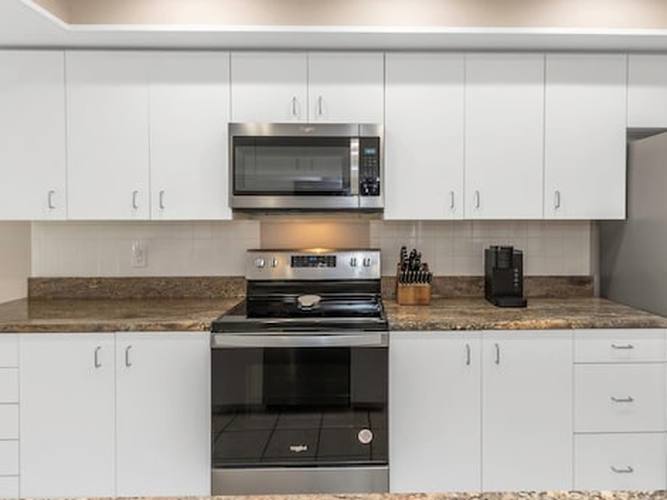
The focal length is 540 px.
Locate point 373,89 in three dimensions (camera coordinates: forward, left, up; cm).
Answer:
(263, -20, 79)

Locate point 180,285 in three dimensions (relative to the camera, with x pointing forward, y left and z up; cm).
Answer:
(311, 85, -19)

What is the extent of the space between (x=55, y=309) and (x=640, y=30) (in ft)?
10.3

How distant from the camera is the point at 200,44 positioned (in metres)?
2.63

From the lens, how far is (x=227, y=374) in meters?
2.37

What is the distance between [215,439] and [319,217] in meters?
1.24

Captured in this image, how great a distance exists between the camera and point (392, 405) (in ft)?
7.82

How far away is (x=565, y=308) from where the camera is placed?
2.60m

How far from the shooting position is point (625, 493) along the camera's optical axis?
81 centimetres

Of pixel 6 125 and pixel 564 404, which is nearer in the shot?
pixel 564 404

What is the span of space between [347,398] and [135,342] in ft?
3.13

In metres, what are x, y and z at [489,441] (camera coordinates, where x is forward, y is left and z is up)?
(2.35, -0.69, -0.84)

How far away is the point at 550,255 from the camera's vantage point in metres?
3.02

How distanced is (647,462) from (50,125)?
3.19 m

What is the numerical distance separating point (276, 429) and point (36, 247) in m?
1.79

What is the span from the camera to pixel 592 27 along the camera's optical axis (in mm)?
2387

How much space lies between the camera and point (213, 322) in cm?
241

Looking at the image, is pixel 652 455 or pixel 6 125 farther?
pixel 6 125

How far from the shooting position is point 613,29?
2.38 meters

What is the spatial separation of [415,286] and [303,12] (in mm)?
1440

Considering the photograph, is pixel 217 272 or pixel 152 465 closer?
pixel 152 465
